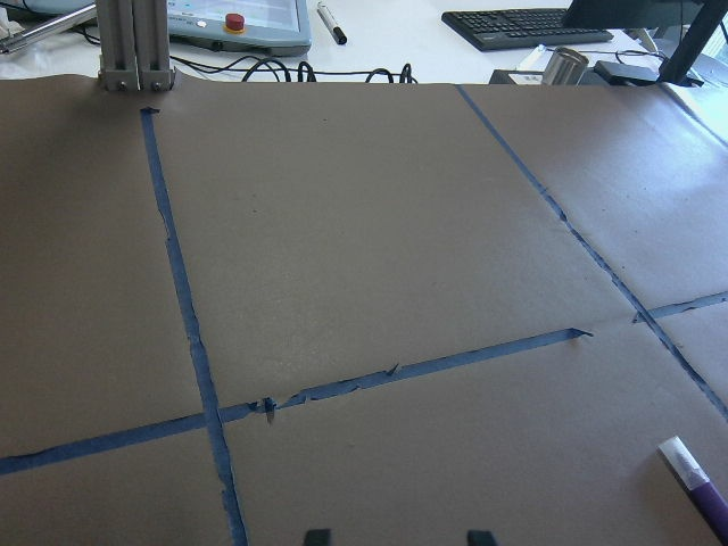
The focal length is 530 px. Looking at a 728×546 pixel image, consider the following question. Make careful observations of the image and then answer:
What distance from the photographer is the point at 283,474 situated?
0.323 m

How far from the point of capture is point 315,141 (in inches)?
22.05

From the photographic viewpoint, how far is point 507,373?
41.2 cm

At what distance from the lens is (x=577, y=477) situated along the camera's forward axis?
36.5cm

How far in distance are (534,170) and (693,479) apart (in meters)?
0.366

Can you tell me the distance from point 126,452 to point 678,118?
86.9 centimetres

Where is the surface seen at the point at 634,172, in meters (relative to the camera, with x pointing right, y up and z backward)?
(0.340, 0.131, -0.668)

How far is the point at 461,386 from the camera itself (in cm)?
39.4

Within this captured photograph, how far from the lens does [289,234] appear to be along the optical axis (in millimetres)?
460

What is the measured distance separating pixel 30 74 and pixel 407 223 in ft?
1.777

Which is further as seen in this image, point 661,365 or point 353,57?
point 353,57

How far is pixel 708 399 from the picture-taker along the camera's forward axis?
439 mm

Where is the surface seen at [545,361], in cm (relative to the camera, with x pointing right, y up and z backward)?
(14.6, -6.9, -42.8)

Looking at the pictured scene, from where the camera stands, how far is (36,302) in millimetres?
364

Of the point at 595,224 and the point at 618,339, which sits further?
the point at 595,224

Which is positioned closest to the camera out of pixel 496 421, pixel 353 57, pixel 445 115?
pixel 496 421

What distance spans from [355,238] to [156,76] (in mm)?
270

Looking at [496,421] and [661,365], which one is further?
[661,365]

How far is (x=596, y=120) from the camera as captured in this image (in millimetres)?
742

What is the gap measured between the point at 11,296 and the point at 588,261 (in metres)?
0.495

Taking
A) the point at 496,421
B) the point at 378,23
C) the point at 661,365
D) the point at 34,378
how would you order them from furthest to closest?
the point at 378,23 > the point at 661,365 > the point at 496,421 > the point at 34,378

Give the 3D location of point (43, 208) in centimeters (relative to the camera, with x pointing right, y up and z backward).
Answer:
(-25.4, 5.3, -41.8)

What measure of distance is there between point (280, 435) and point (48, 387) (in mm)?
146
